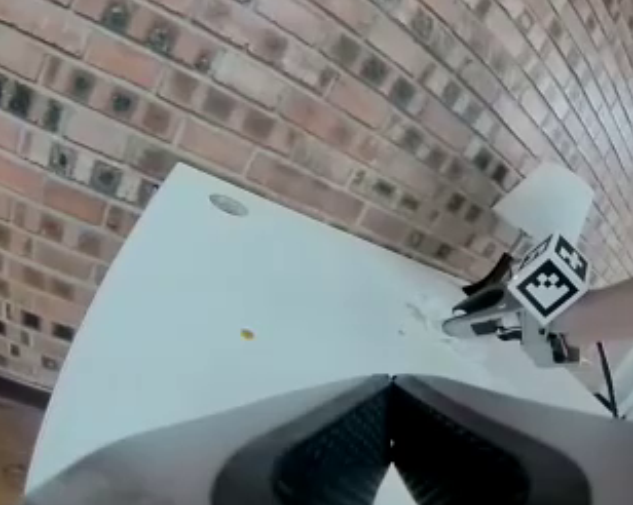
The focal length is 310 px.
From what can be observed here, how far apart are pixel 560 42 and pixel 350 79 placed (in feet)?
1.797

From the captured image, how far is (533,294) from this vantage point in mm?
291

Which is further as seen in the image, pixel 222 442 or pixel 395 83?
pixel 395 83

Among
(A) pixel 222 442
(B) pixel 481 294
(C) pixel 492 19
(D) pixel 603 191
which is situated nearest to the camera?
(A) pixel 222 442

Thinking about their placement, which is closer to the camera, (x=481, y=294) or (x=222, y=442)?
(x=222, y=442)

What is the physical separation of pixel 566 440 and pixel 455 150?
64.5cm

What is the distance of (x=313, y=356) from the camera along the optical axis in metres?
0.267

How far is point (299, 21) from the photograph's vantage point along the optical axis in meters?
0.416

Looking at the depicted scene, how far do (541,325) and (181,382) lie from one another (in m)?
0.352

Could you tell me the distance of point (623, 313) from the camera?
0.236 m

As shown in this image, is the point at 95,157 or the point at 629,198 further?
the point at 629,198

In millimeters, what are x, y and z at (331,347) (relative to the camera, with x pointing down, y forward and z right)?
(90, 290, 13)

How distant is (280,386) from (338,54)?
0.485 metres

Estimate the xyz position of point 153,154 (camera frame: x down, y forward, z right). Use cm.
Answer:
(-15.1, 48.0, -27.0)

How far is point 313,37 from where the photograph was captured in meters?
0.432

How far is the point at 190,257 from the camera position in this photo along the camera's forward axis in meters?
0.301

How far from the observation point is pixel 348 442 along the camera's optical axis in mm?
87

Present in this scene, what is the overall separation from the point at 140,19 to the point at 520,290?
0.629 metres

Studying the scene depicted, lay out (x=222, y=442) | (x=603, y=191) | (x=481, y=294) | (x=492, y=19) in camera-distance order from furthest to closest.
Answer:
(x=603, y=191)
(x=492, y=19)
(x=481, y=294)
(x=222, y=442)

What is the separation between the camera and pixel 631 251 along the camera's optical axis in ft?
3.513

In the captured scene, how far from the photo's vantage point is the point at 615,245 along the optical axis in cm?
98.2

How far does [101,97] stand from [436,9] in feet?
1.909

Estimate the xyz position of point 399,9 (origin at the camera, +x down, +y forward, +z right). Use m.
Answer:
(-0.417, 0.424, 0.126)
